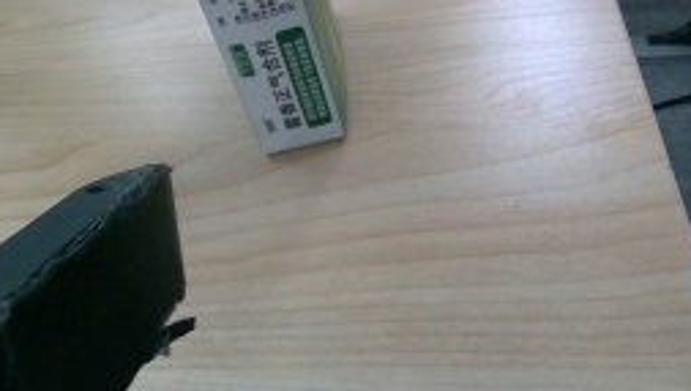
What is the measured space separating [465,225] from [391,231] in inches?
0.81

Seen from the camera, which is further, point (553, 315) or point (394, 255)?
point (394, 255)

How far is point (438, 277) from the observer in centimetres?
15.4

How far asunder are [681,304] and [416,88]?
4.54 inches

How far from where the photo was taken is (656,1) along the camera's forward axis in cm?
135.3

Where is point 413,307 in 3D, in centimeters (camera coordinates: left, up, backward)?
(-1.7, -2.8, -14.9)

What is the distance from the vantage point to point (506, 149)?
18.2 centimetres

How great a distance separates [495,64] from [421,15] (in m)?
0.05

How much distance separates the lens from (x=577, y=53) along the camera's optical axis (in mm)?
210

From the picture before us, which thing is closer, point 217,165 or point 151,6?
point 217,165

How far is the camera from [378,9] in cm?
25.9

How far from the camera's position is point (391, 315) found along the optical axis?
5.87 inches

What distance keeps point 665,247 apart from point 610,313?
1.00 inches

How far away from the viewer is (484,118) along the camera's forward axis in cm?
19.3

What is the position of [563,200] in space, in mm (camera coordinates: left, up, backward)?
(-62, -2, -162)

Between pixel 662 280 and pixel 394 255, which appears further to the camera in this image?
pixel 394 255

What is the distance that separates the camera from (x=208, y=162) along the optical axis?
20.5 centimetres

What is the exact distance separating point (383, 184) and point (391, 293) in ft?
0.13

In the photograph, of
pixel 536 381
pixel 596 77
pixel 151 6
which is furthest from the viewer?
pixel 151 6

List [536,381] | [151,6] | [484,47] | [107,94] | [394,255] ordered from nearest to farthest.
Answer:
[536,381], [394,255], [484,47], [107,94], [151,6]

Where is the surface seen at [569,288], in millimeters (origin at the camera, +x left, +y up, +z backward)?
(-56, -23, -143)

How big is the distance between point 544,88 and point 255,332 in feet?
0.41

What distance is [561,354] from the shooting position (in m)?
0.13
